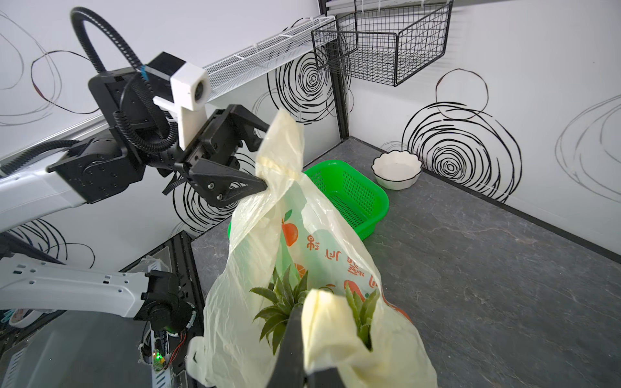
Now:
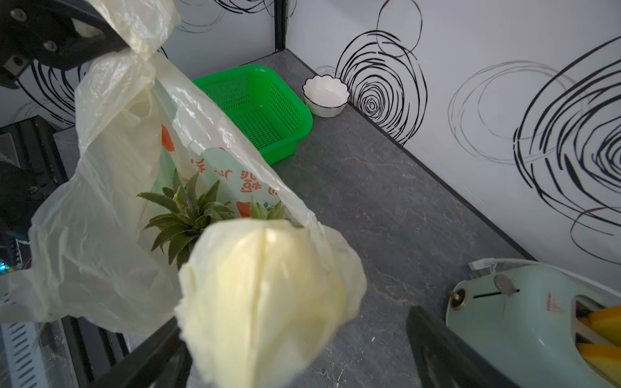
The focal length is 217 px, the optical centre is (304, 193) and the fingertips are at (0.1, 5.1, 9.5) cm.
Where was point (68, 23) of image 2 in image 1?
[228, 184]
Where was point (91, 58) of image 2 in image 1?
[239, 198]
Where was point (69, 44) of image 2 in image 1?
[227, 193]
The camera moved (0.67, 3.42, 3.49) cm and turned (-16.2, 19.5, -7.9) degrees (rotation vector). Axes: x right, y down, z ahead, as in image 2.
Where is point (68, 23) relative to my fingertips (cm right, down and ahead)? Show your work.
Same point in image 1: (228, 184)
Lens distortion: small, but non-square pixels can throw off triangulation
Depth by eye ≈ 16.3 cm
Right of the camera ≈ -17.8 cm
Down from the camera ≈ -12.0 cm
Offset = (right, down, depth) - fingertips = (-17.8, -12.0, 16.3) - (0.1, 5.1, 9.5) = (-17.9, -17.1, 6.8) cm
Is that point where the fingertips would close? no
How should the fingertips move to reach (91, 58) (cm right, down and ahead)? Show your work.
Same point in image 1: (239, 198)
Lens distortion: small, but non-square pixels can throw off triangulation
Depth by eye ≈ 17.0 cm
Right of the camera ≈ -16.7 cm
Down from the camera ≈ -9.9 cm
Offset = (right, down, depth) - fingertips = (-16.7, -9.9, 17.0) - (0.1, 5.1, 9.5) = (-16.8, -15.0, 7.5) cm
Is that point where the fingertips would close? no
